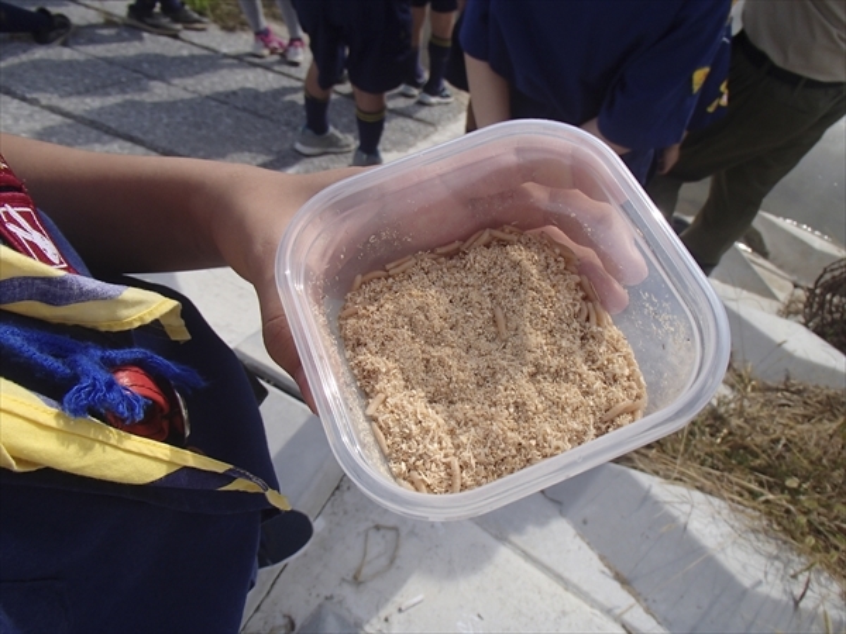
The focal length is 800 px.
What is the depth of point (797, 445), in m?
1.749
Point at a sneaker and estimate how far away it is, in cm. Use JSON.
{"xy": [323, 143], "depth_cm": 250.7}
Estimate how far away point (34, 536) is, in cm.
99.7
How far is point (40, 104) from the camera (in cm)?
242.0
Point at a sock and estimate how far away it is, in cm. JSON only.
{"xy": [437, 64], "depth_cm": 288.5}
